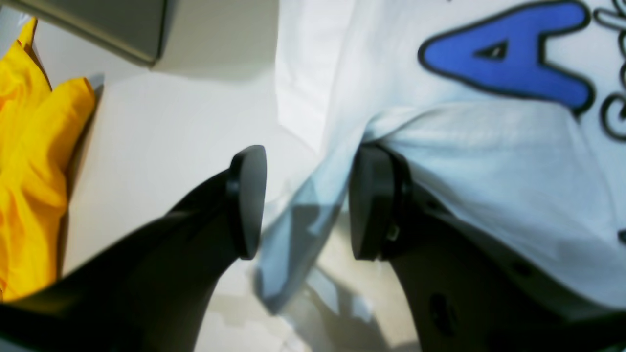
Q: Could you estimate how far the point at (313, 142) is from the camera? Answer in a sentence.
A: The distance from the camera to the point at (313, 142) is 17.2cm.
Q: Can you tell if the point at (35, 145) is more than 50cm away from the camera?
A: nope
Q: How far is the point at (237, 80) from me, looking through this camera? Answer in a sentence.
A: The point at (237, 80) has a depth from the camera of 20.5cm.
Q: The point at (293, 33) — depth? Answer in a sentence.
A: The distance from the camera to the point at (293, 33) is 18.6cm.
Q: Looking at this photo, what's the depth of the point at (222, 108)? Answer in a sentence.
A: The point at (222, 108) lies at roughly 20.7cm from the camera.
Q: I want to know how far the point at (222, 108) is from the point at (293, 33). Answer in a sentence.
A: The point at (293, 33) lies at a distance from the point at (222, 108) of about 7.7cm.
